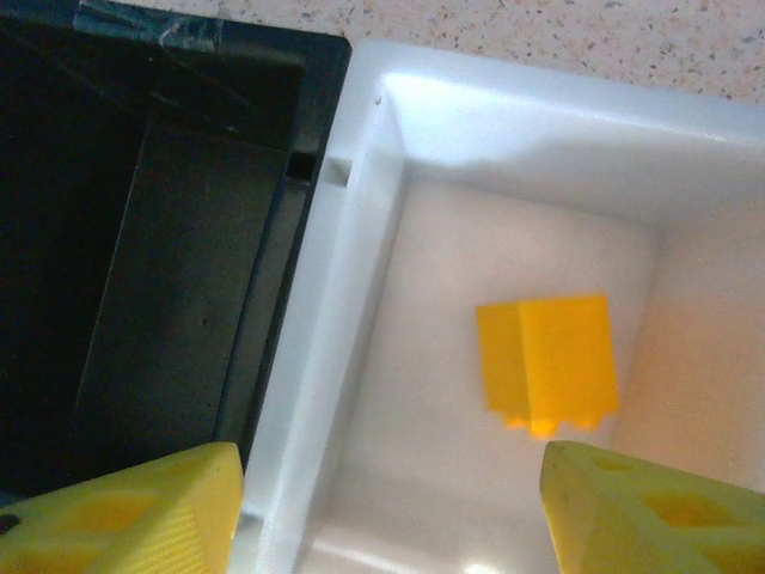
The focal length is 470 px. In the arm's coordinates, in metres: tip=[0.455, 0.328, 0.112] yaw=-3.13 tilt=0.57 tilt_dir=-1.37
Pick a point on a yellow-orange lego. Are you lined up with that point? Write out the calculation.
Yellow-orange lego: at (545, 347)
Where the gripper would land: (419, 403)
Error right in the image ≈ 0.042 m
Error up in the image ≈ 0.023 m
Image right, in the arm's axes = (cos(yaw), sin(yaw)) = (cos(-3.13), sin(-3.13)) = (-1.000, -0.012)
Image up, in the arm's axes = (-sin(yaw), cos(yaw)) = (0.012, -1.000)
Move = error right × image right + error up × image up = 0.042 × (-1.000, -0.012) + 0.023 × (0.012, -1.000) = (-0.042, -0.024) m
New position = tip + move = (0.455, 0.328) + (-0.042, -0.024) = (0.413, 0.304) m
Length of the move = √((-0.042)² + (-0.024)²) = 0.048 m
Lined up (within 0.02 m)? 0.048 ≥ 0.02, so no
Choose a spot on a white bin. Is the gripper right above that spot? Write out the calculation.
White bin: at (482, 182)
Where the gripper would land: (419, 403)
Error right in the image ≈ 0.026 m
Error up in the image ≈ 0.083 m
Image right, in the arm's axes = (cos(yaw), sin(yaw)) = (cos(-3.13), sin(-3.13)) = (-1.000, -0.012)
Image up, in the arm's axes = (-sin(yaw), cos(yaw)) = (0.012, -1.000)
Move = error right × image right + error up × image up = 0.026 × (-1.000, -0.012) + 0.083 × (0.012, -1.000) = (-0.025, -0.083) m
New position = tip + move = (0.455, 0.328) + (-0.025, -0.083) = (0.430, 0.245) m
Length of the move = √((-0.025)² + (-0.083)²) = 0.087 m
Lined up (within 0.02 m)? 0.087 ≥ 0.02, so no
